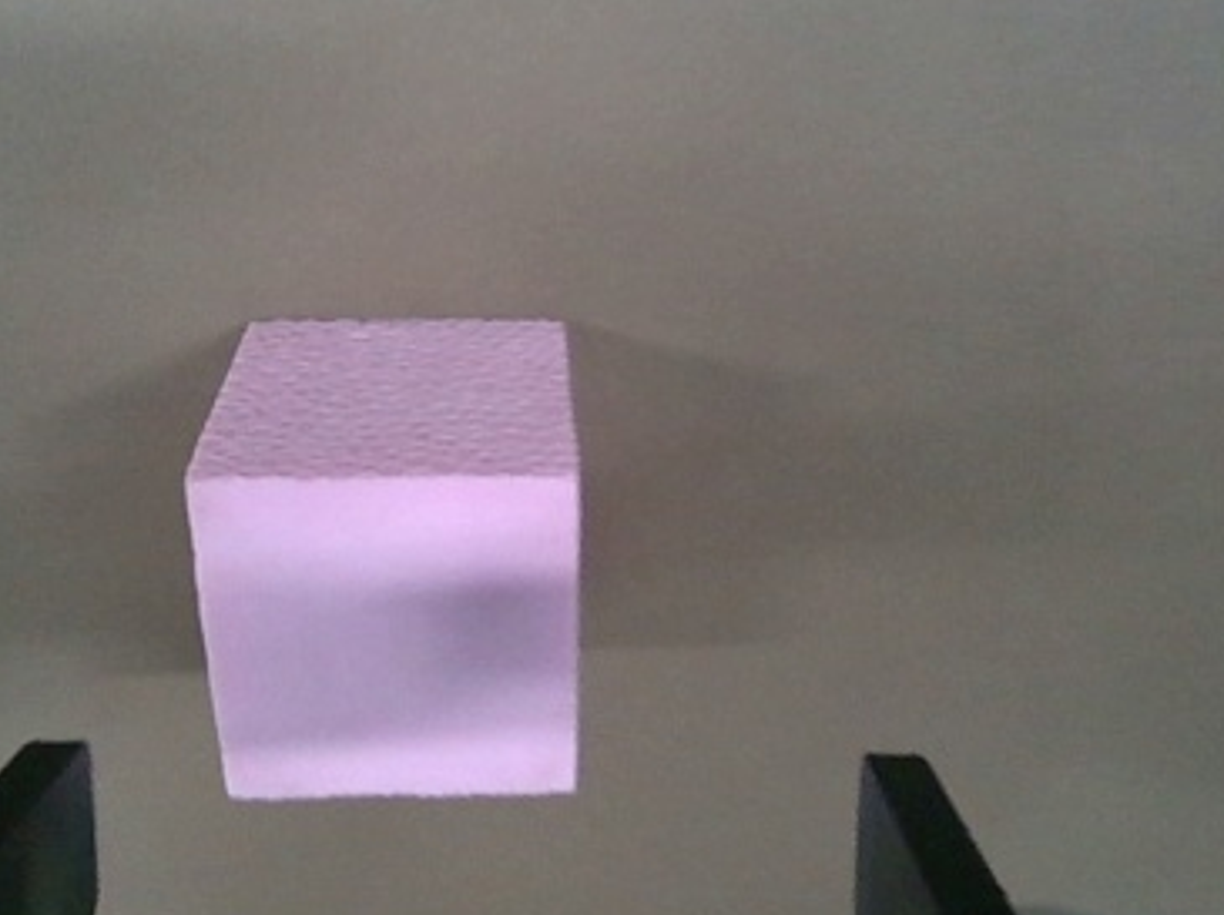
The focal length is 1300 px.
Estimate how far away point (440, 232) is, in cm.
23.5
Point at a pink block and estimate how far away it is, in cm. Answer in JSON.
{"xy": [383, 480], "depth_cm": 18.7}
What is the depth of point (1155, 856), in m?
0.308
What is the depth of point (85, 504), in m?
0.254
